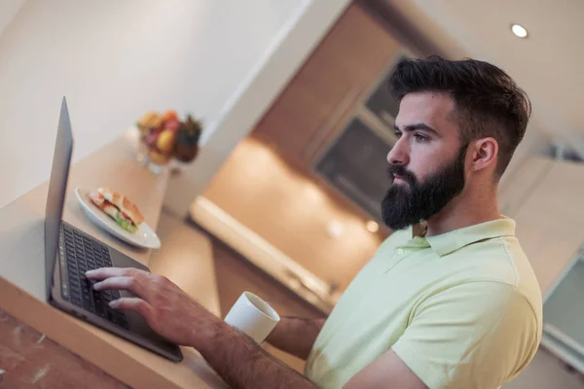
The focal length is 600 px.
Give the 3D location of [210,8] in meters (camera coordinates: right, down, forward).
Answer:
(-0.40, -0.91, 2.95)

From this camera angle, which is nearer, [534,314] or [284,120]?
[534,314]

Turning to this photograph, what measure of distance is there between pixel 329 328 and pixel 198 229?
5.58 feet

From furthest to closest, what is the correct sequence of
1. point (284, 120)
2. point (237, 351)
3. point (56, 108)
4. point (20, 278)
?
point (284, 120) → point (56, 108) → point (237, 351) → point (20, 278)

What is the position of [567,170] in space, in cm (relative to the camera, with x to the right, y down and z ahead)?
(129, -11, 282)

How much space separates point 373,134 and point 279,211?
68 centimetres

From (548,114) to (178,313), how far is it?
8.04 feet

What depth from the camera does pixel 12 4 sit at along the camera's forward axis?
2.29m

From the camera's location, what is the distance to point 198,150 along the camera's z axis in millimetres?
2596

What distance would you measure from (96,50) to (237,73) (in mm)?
667

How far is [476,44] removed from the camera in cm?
282

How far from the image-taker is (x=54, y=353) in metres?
0.83

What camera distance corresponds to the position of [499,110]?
1338 millimetres

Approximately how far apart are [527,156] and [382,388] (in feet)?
8.68

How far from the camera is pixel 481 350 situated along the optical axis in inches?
39.4

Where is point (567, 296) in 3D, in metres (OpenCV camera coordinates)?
(1.25, 0.46, 2.71)

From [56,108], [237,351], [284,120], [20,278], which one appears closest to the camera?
[20,278]

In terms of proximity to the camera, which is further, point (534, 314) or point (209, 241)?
point (209, 241)

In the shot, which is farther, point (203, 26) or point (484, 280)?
point (203, 26)

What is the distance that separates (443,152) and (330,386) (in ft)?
1.81

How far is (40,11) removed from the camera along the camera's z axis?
2.54 metres

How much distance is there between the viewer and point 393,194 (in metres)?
1.38

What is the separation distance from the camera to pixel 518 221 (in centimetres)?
305
